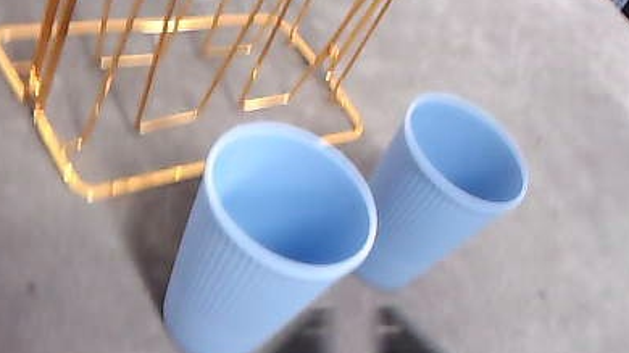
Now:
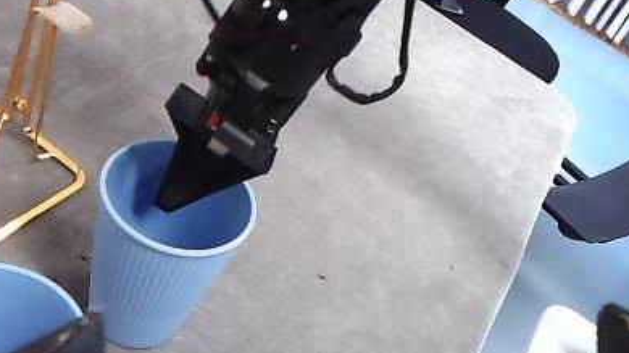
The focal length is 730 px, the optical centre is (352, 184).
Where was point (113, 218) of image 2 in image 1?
[408, 142]
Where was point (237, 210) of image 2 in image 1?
[507, 188]
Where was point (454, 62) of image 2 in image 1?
out of view
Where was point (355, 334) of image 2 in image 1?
out of view
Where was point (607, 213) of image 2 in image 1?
out of view
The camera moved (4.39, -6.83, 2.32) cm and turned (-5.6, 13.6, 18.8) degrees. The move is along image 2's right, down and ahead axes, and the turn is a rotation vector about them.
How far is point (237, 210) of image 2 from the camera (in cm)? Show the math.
Match in image 1: (507, 188)
Lens distortion: small
With the camera's turn undone = (507, 188) rotated by (5.6, -13.6, -18.8) degrees = (316, 97)
Parallax in y = 97 - 210 = -113 px
Pixels from centre = 97 - 184 = -87 px
Depth = (focal length * move down - pixels from centre * move ahead) / parallax = (730 * (-6.83) - (-87) * 2.32) / (-113) = (-4985.9 - (-201.84)) / (-113) = -4784.06 / (-113) = 42.3 cm
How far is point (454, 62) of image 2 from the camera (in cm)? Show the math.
Match in image 1: out of view, so can't triangulate
Depth by eye ≈ 88.9 cm
